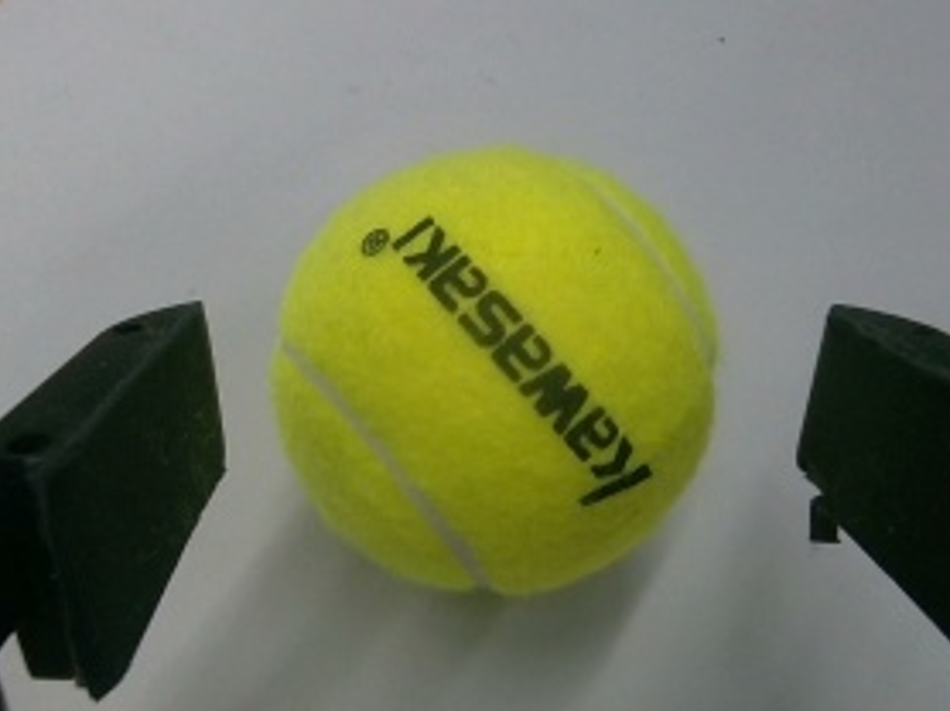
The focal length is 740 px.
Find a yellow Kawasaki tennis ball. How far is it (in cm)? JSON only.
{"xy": [497, 353], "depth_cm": 8.5}
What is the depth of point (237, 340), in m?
0.152
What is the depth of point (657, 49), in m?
0.207
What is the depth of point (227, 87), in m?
0.184
